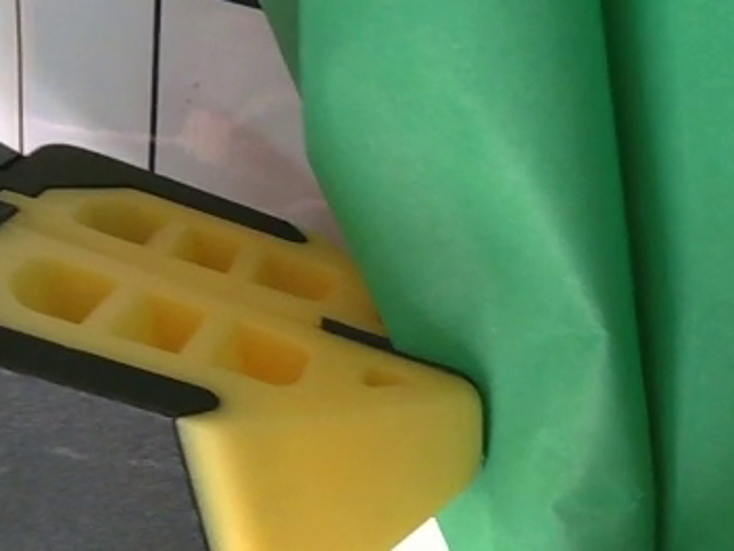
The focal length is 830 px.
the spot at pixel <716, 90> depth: 8.0 cm
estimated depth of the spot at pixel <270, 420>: 8.8 cm
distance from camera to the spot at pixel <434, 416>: 10.0 cm
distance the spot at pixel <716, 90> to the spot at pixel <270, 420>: 5.7 cm
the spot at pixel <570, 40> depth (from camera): 8.5 cm
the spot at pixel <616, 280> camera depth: 8.7 cm
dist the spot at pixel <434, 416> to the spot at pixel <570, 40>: 4.6 cm
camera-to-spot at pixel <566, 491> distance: 9.3 cm
